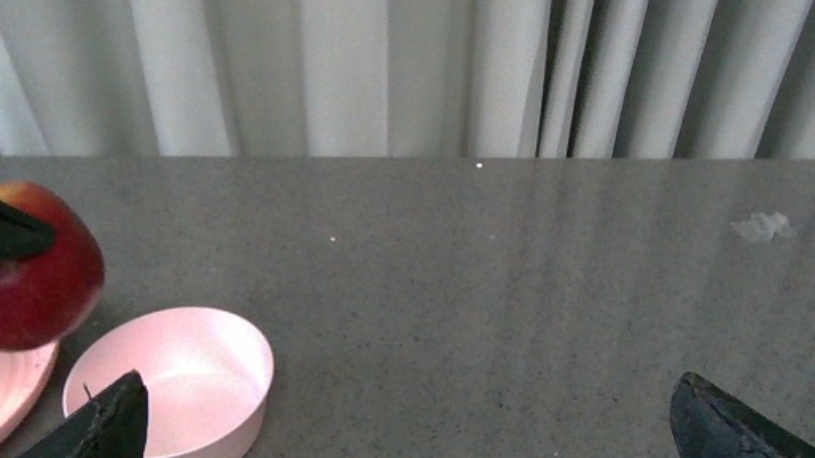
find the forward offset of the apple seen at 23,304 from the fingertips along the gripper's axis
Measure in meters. 0.168 m
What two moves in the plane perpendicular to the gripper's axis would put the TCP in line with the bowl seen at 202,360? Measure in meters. 0.114 m left and 0.212 m down
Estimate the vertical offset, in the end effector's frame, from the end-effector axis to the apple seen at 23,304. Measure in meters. 0.102 m down
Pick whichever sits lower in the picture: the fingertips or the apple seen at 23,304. The fingertips
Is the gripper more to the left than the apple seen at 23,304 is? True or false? False
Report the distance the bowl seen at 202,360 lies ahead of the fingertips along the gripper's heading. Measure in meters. 0.260 m
